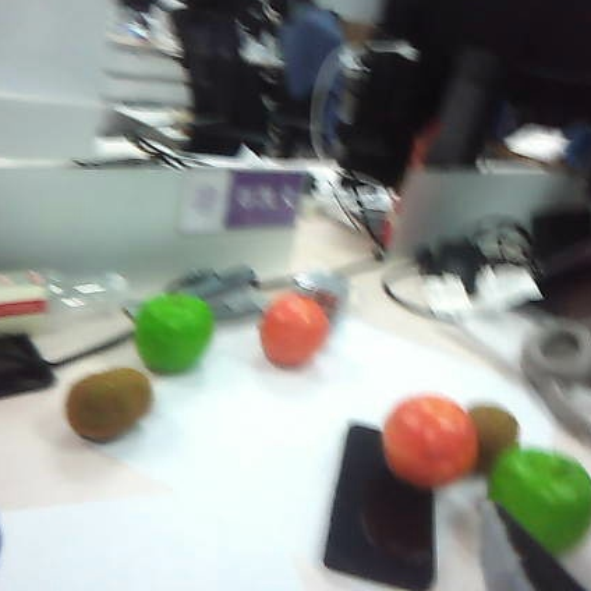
Question: Suppose the fruit @ (545, 489) gets carried past the kiwi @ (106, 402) to its far side. Would it go left or right across the image?
(A) left
(B) right
Answer: A

Question: If we cropped this photo down to only its left half, would the kiwi still be in it?
(A) no
(B) yes
Answer: B

Question: Is the pixel column number of the fruit @ (545, 489) higher than that of the image's centre column?
(A) yes
(B) no
Answer: A

